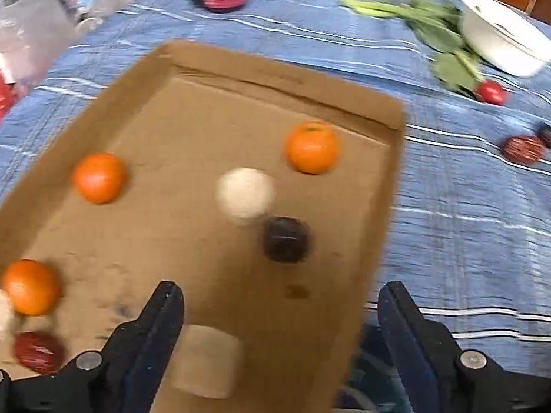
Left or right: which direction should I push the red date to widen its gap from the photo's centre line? left
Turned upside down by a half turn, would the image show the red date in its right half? yes
